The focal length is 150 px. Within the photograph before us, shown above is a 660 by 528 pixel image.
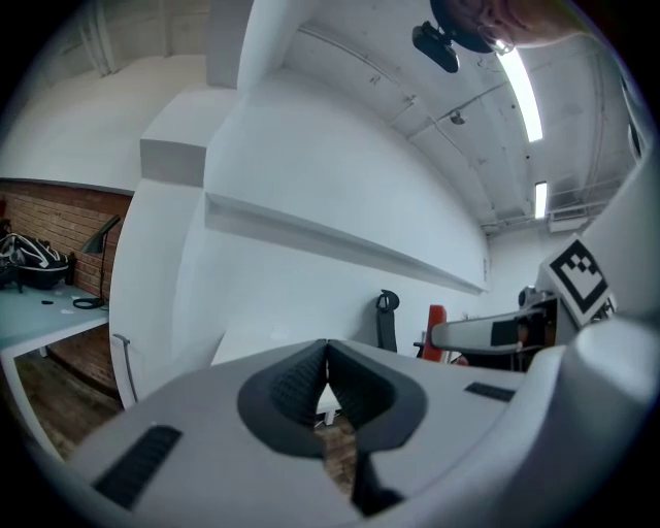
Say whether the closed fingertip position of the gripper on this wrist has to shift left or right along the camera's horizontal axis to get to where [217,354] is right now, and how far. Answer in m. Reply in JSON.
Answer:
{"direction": "left", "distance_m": 0.453}

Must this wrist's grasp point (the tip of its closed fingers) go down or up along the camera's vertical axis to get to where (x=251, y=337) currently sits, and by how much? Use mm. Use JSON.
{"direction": "down", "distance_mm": 361}

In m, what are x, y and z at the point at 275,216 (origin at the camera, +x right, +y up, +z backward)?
(-0.317, 0.283, -0.861)

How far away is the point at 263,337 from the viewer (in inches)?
32.74

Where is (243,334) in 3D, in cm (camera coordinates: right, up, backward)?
(-49.7, -40.6, -78.7)

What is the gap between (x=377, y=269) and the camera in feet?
4.205

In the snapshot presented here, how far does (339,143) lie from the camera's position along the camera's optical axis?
1.029 metres

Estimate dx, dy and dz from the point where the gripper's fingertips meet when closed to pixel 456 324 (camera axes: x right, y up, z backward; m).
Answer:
(0.108, -0.002, -0.005)

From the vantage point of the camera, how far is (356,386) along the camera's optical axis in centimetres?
7.4

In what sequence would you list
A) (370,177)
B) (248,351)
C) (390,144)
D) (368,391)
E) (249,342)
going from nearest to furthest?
(368,391)
(248,351)
(249,342)
(370,177)
(390,144)

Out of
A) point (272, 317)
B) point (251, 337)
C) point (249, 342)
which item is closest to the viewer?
point (249, 342)

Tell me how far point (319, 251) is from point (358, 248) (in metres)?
0.335

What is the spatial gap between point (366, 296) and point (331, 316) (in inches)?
13.18

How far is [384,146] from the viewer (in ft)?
4.237

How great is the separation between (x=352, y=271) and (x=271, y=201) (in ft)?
2.394

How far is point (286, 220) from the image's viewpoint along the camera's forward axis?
91.0 cm

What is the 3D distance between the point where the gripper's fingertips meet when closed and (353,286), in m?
1.064

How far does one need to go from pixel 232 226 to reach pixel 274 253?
299 mm

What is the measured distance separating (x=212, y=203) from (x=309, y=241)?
0.642 metres

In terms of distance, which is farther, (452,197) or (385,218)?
(452,197)

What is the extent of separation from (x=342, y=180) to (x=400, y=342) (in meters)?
1.530

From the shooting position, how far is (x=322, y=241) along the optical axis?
42.01 inches

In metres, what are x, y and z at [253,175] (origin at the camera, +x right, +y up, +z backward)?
(-0.419, 0.485, -0.733)

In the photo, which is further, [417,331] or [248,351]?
[417,331]

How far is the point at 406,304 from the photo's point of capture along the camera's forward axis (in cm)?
143.4

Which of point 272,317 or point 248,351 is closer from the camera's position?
point 248,351

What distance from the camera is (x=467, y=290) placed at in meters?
2.350
